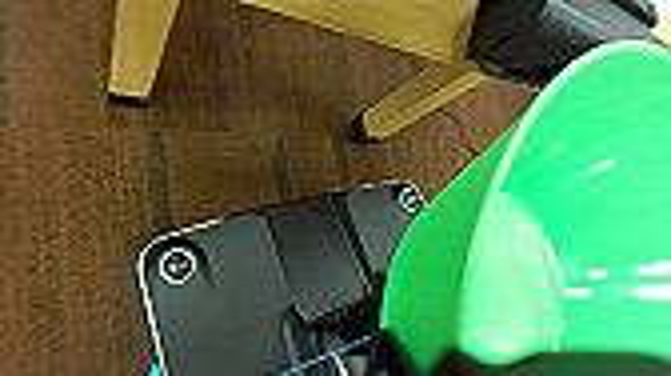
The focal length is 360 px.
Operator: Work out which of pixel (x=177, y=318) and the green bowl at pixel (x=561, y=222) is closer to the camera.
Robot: green bowl at pixel (x=561, y=222)
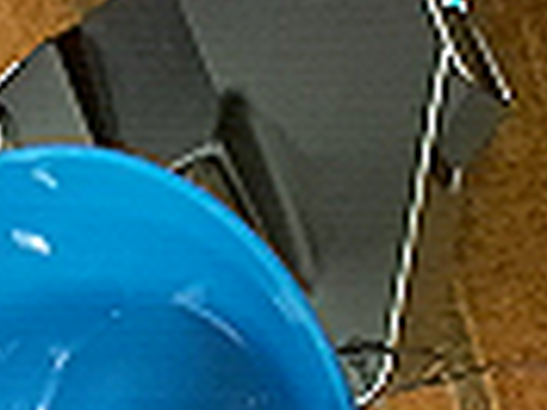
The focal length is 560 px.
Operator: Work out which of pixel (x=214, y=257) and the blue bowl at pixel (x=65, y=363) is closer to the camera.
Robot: pixel (x=214, y=257)
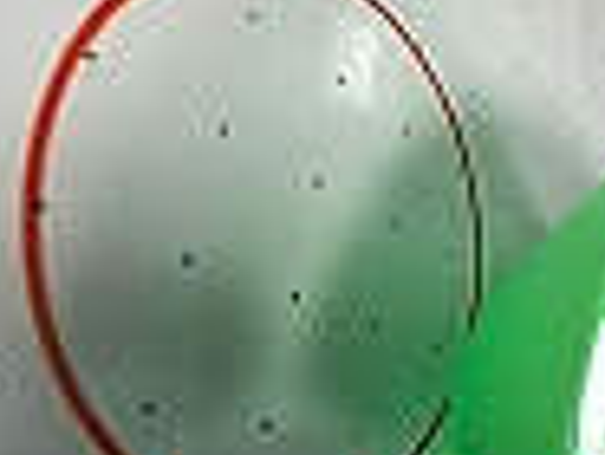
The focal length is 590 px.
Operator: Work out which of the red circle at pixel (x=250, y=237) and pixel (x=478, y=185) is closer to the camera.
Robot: red circle at pixel (x=250, y=237)
